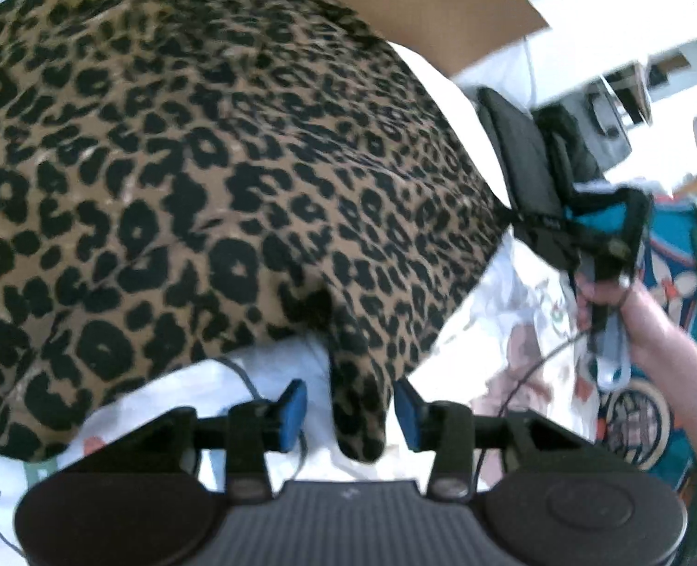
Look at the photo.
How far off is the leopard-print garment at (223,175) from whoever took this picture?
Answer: 0.144 metres
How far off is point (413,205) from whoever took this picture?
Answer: 0.231 metres
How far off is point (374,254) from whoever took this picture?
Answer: 0.193 metres
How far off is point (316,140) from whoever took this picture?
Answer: 0.201 metres
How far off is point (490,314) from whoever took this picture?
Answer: 0.297 metres
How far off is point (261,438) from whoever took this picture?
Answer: 0.076 metres
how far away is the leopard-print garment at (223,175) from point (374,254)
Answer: 0.093 metres
